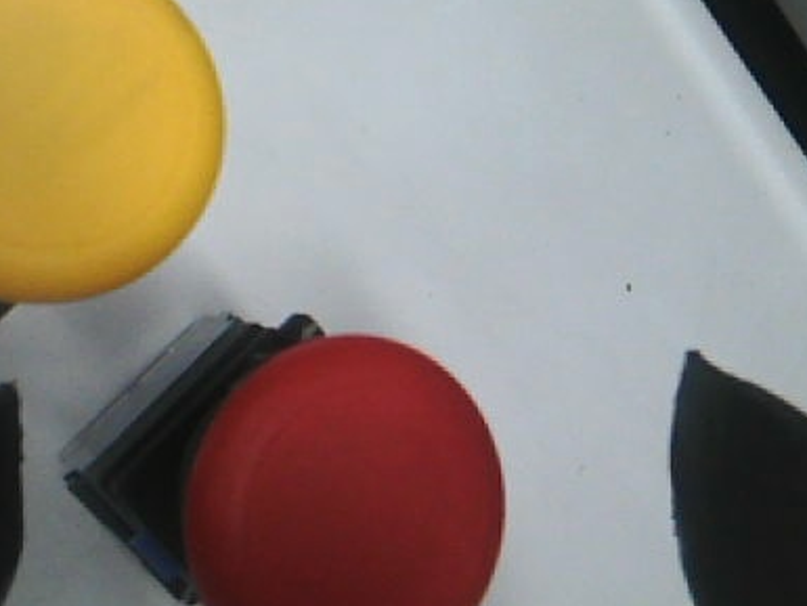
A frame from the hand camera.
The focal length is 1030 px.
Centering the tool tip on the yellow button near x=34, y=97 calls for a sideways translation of thirty-one millimetres left.
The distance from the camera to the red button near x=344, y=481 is one hundred fourteen millimetres.
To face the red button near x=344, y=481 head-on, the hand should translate zero millimetres left and four millimetres up.
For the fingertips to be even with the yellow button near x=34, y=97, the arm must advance six millimetres.
